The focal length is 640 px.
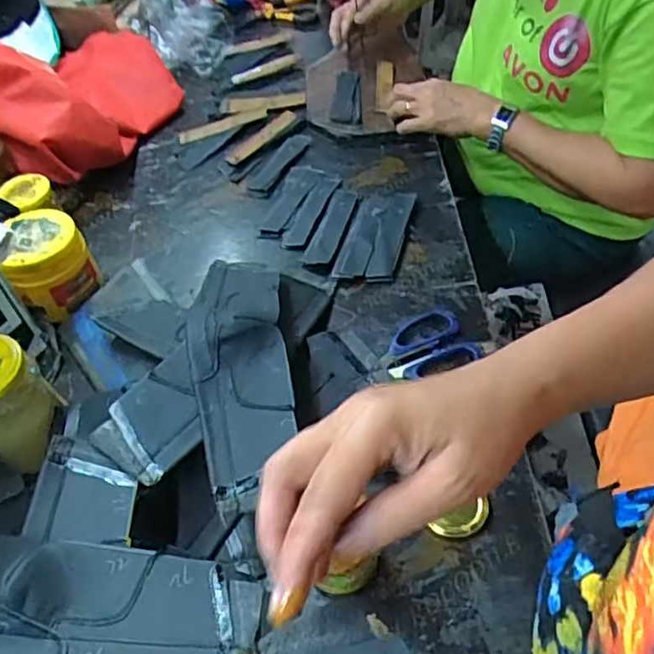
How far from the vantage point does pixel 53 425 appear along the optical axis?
0.585 m

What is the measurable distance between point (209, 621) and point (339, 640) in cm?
18.3

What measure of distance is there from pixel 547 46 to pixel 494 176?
192 mm

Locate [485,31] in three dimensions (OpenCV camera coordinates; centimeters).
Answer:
(22.3, -41.6, 91.5)

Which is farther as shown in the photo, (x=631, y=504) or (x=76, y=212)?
(x=76, y=212)

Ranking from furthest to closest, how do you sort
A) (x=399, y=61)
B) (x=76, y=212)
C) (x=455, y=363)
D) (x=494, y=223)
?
1. (x=399, y=61)
2. (x=494, y=223)
3. (x=76, y=212)
4. (x=455, y=363)

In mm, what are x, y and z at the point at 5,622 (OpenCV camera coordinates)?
(-211, 194, 420)

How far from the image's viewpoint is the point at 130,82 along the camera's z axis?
3.118ft

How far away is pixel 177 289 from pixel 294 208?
183mm

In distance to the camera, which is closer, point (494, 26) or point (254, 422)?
point (254, 422)

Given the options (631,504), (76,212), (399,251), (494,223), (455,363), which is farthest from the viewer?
(494,223)

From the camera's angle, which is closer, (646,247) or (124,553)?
(124,553)

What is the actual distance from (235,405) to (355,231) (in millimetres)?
308

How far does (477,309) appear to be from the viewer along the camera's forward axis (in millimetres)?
694

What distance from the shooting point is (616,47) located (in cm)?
71.1

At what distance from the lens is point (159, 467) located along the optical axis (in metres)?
0.523

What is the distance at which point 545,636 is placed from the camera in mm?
422

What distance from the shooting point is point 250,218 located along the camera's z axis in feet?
2.679

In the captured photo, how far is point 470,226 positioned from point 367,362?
1.250ft

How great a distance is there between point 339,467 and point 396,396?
0.039 meters

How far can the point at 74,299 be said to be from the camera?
73.1 centimetres

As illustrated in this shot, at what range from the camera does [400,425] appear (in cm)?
26.7

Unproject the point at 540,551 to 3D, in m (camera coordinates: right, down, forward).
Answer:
(0.178, 0.187, 0.527)
